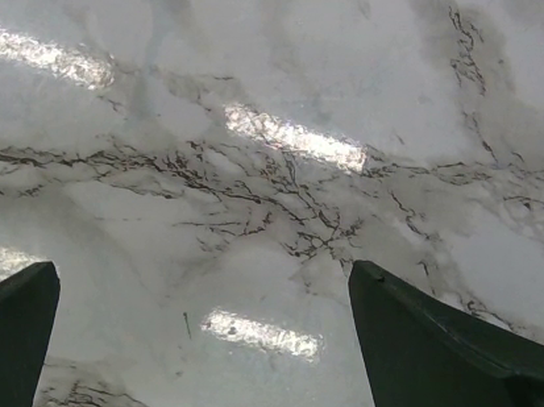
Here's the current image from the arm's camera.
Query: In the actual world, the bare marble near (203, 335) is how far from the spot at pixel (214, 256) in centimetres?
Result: 3.9 centimeters
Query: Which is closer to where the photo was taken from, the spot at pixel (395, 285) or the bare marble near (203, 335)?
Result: the spot at pixel (395, 285)
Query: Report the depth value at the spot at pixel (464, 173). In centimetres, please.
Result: 25.5 centimeters
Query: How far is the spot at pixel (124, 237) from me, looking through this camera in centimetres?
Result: 23.6 centimeters
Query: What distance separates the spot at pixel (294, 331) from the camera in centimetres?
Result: 25.4 centimeters
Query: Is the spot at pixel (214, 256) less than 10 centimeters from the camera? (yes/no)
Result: no
